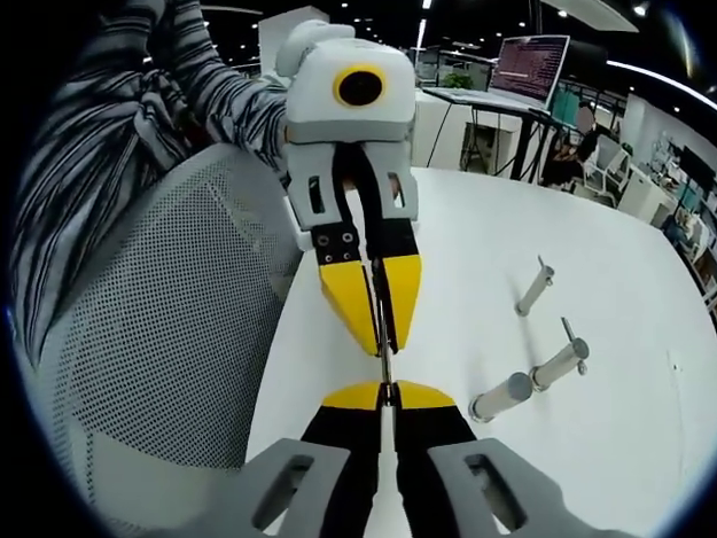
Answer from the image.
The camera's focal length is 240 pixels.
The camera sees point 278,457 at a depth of 4.7 cm.
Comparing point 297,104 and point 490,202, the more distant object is point 490,202.
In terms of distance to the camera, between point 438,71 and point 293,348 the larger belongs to point 438,71.
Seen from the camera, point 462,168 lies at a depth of 202.8 cm.
